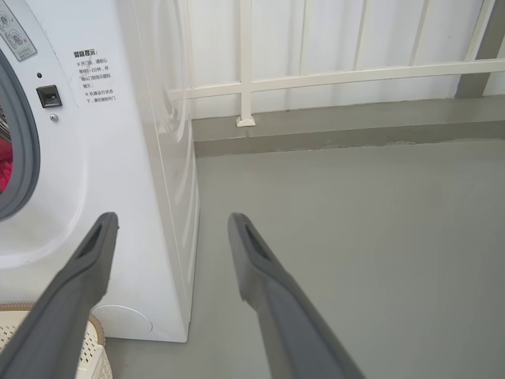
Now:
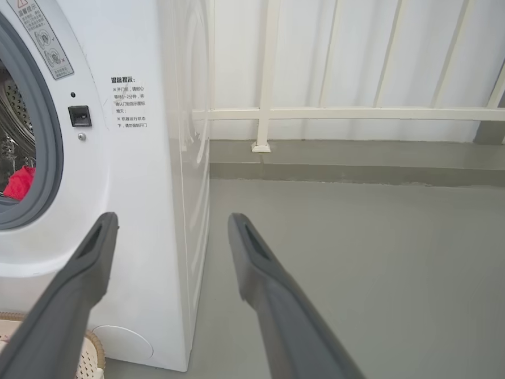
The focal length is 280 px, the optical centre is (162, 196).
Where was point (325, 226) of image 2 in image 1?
[313, 193]
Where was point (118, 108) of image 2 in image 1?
[85, 83]
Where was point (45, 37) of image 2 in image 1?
[3, 19]
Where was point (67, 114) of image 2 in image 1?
[36, 96]
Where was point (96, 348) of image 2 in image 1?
[95, 327]
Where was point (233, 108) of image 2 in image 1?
[215, 84]
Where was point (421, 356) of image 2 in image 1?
[412, 306]
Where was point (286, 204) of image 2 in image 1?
[274, 175]
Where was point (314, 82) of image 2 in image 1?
[293, 50]
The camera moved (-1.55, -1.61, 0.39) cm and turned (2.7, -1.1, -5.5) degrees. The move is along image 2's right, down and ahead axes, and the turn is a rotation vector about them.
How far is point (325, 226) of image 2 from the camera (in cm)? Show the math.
Match in image 1: (313, 193)
Lens distortion: small
With the camera's turn undone = (313, 193) rotated by (-2.7, 1.1, 5.5) degrees = (319, 221)
Shift in x = 319 - 325 = -6 px, too small to triangulate
Estimated depth ≈ 80.7 cm
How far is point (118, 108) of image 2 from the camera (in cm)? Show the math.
Match in image 1: (85, 83)
Lens distortion: small
With the camera's turn undone = (85, 83) rotated by (-2.7, 1.1, 5.5) degrees = (102, 92)
Shift in x = 102 - 118 = -16 px
Pixels from centre = 102 - 162 = -60 px
Depth = (focal length · move right - pixels from centre · move ahead) / shift = (280 · (-1.55) - (-60) · 0.39) / (-16) = (-434 - (-23.4)) / (-16) = -410.6 / (-16) = 25.7 cm
